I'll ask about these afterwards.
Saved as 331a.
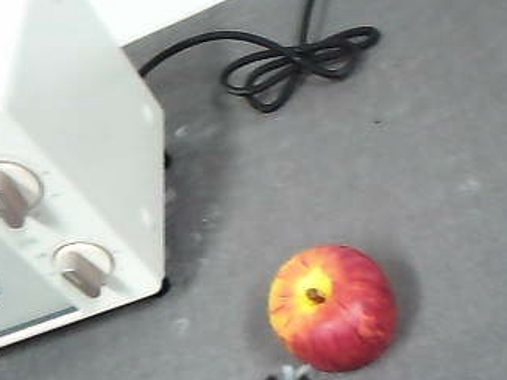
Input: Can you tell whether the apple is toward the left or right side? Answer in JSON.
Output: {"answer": "right"}
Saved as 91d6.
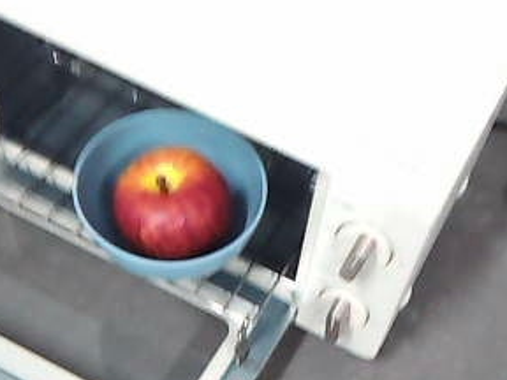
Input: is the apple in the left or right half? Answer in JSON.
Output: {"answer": "left"}
